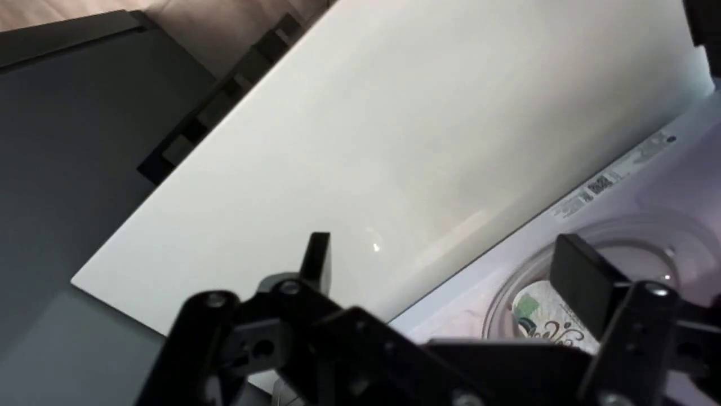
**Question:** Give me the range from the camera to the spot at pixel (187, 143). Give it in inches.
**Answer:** 21.1 inches.

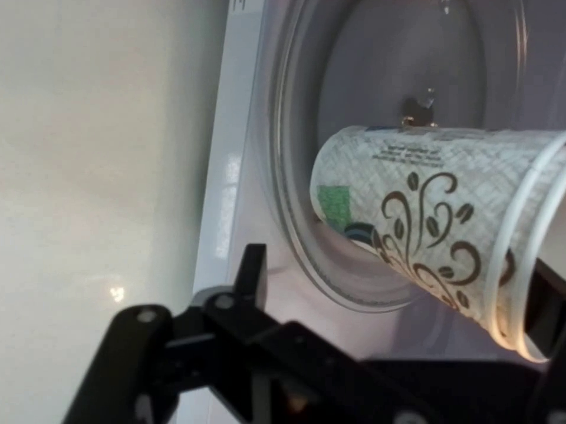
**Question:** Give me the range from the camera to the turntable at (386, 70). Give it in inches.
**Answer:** 10.4 inches.

